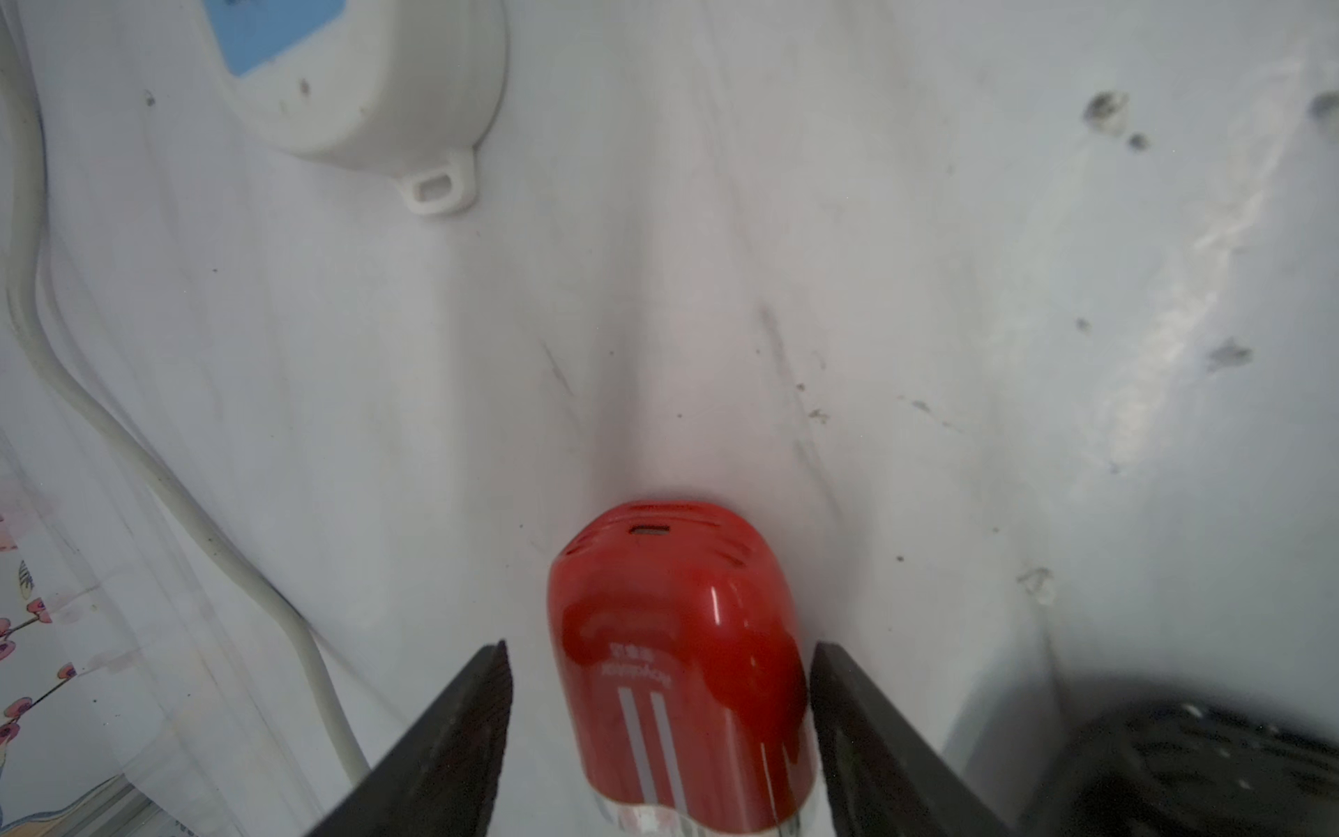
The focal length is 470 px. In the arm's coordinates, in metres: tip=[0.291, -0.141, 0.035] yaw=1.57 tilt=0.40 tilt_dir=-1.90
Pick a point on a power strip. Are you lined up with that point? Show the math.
Power strip: at (361, 72)
Spot straight below the gripper: (663, 673)
Gap right in the picture ≈ -0.050 m
Gap up in the picture ≈ 0.102 m
Picture right, in the arm's axes = (cos(yaw), sin(yaw)) = (cos(1.57), sin(1.57)) = (0.001, 1.000)
Picture up, in the arm's axes = (-sin(yaw), cos(yaw)) = (-1.000, 0.001)
Move = gap right × picture right + gap up × picture up = -0.050 × (0.001, 1.000) + 0.102 × (-1.000, 0.001) = (-0.102, -0.050) m
New position = tip + move = (0.291, -0.141) + (-0.102, -0.050) = (0.189, -0.191) m
Length of the move = √((-0.102)² + (-0.050)²) = 0.114 m
Lined up (within 0.02 m)? 0.114 ≥ 0.02, so no
